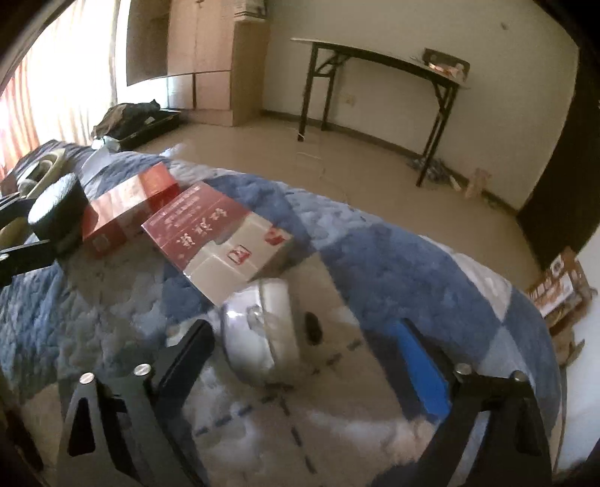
- camera proximity point (206, 151) vs point (344, 150): Point (206, 151).
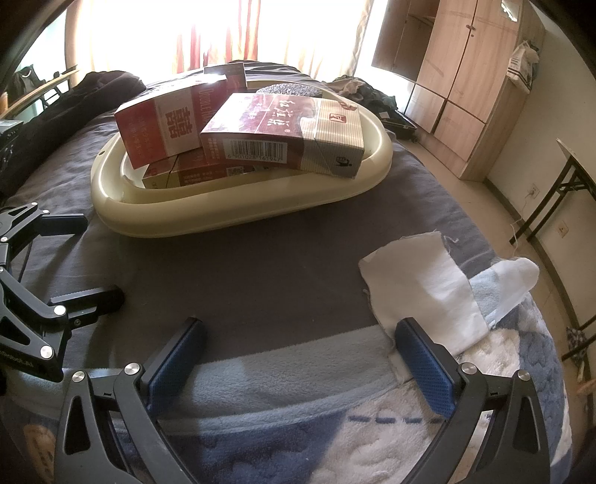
- camera proximity point (484, 154) vs point (377, 368): Point (377, 368).
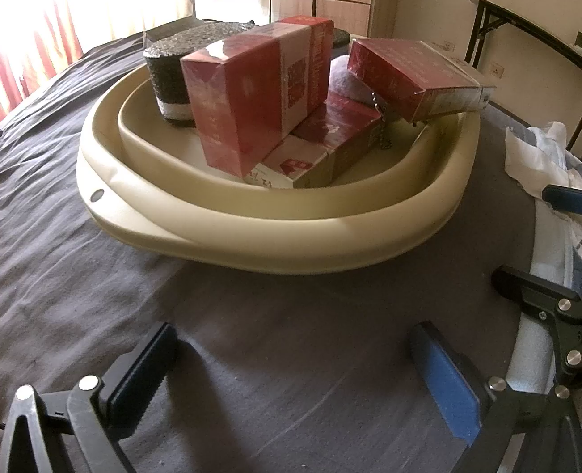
- camera proximity point (260, 240) vs point (352, 105): Point (260, 240).
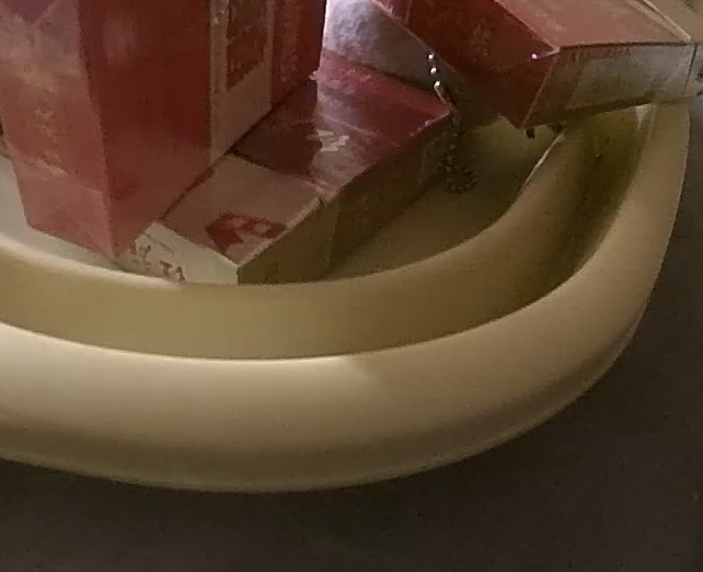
- camera proximity point (503, 246) vs point (522, 444): Point (503, 246).
